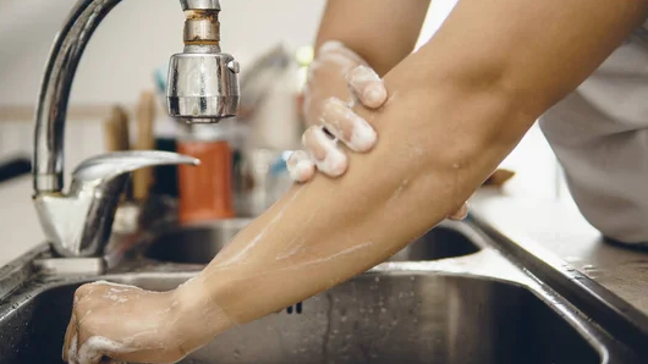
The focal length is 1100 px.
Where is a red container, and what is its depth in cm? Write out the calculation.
Pixel: (206, 182)
Edges: (203, 220), (208, 142)
Size in pixels = √((208 - 203)² + (220 - 142)²) = 78 px
Physical size ≈ 8.4 cm
Distance from the camera = focal length × physical size / size in pixels = 1100 × 8.4 / 78 = 118.5 cm
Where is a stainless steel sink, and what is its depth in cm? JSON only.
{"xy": [319, 334], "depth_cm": 86.5}
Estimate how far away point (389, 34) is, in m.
1.003
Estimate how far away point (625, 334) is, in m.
0.681
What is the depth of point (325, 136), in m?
0.686
